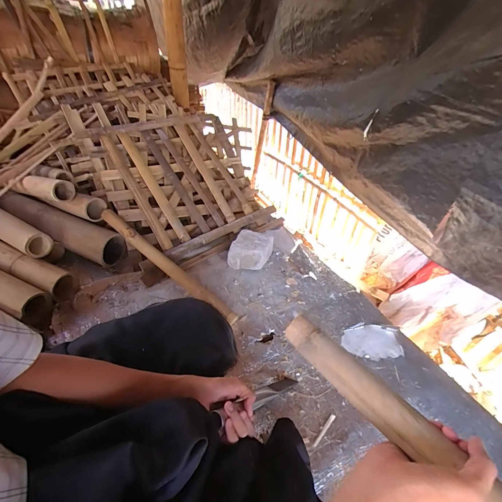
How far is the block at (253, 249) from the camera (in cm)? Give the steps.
Edge pixels: (228, 249), (273, 249)
True size ≈ 14.7 cm
Size in the image = 273 - 228 = 45 px
Focal length ≈ 290 px
Depth = focal length * true size / size in the image = 290 * 14.7 / 45 = 94.7 cm
